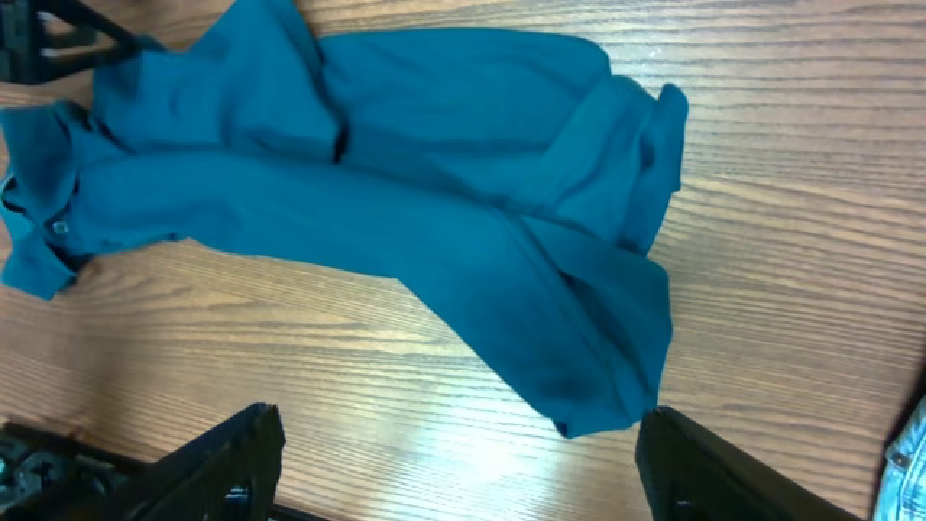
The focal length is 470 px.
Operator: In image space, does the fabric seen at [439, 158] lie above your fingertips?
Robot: yes
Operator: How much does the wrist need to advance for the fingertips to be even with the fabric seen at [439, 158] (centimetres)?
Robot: 29.3
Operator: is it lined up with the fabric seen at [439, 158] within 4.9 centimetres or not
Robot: yes
